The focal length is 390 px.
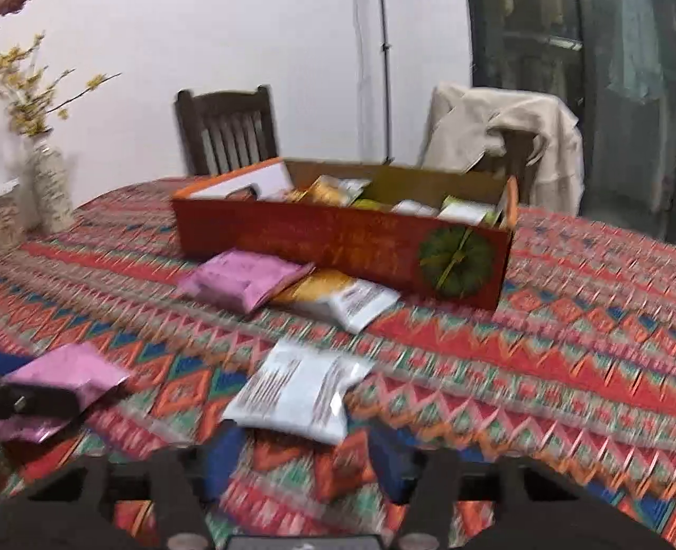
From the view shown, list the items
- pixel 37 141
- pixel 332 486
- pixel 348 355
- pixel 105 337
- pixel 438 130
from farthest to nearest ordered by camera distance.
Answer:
1. pixel 438 130
2. pixel 37 141
3. pixel 105 337
4. pixel 348 355
5. pixel 332 486

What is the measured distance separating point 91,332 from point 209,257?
14.8cm

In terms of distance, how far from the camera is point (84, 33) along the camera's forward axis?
62.6cm

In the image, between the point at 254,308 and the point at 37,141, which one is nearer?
the point at 254,308

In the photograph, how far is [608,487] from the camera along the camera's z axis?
137 mm

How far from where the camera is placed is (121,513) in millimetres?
128

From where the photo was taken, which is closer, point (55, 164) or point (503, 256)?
point (503, 256)

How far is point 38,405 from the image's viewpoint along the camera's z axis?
0.139 m

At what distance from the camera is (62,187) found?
557 millimetres

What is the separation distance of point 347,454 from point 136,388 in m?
0.137

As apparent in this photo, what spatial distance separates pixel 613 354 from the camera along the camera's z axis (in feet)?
0.765

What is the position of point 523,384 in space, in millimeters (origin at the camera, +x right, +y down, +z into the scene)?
(113, 61, 212)

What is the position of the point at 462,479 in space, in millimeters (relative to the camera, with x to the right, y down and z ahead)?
(30, 47, 80)

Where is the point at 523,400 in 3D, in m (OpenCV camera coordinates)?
(0.107, 0.067, 0.198)

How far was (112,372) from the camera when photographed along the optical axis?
19.7 centimetres

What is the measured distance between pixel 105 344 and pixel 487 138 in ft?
3.936

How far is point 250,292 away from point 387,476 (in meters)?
0.209

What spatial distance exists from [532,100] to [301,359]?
1195 mm

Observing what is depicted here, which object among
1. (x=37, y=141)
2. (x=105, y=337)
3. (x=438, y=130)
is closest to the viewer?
(x=105, y=337)

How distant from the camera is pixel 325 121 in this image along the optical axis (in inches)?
61.31

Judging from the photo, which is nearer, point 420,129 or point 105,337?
point 105,337

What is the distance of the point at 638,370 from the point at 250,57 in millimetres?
1295

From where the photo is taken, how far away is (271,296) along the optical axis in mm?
293
